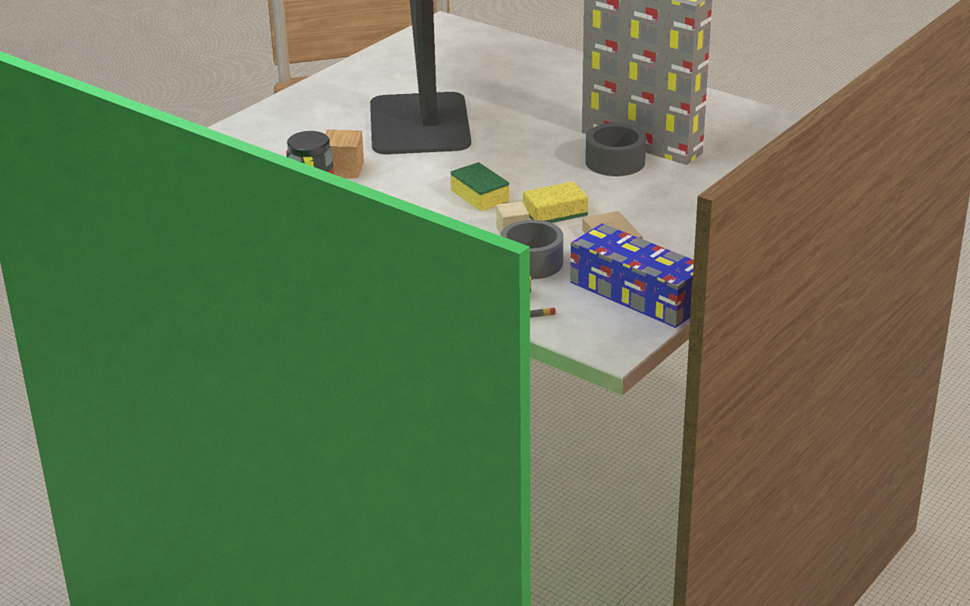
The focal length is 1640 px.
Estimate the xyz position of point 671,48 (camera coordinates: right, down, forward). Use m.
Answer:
(0.300, -0.409, 2.638)

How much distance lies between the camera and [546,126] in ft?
9.367

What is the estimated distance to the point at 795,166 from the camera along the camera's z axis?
213.5cm

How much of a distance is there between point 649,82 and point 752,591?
2.743 feet

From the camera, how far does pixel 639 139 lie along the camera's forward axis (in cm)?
270.4

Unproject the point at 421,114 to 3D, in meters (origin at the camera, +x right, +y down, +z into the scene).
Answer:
(-0.099, -0.294, 2.561)

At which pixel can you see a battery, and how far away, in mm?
[542,312], 2337 mm

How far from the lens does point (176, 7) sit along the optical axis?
5.439m

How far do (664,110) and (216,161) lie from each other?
86.3 cm

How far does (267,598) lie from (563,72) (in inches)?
44.27

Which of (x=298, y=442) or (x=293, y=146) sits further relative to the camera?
(x=293, y=146)

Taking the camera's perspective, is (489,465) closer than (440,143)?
Yes

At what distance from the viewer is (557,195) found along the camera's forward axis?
2.572 meters

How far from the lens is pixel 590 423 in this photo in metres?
3.459

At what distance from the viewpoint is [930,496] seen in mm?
3238

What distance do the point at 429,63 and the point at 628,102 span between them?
0.344 m

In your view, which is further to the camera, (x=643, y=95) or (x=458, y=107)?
(x=458, y=107)

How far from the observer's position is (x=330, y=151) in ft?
8.524
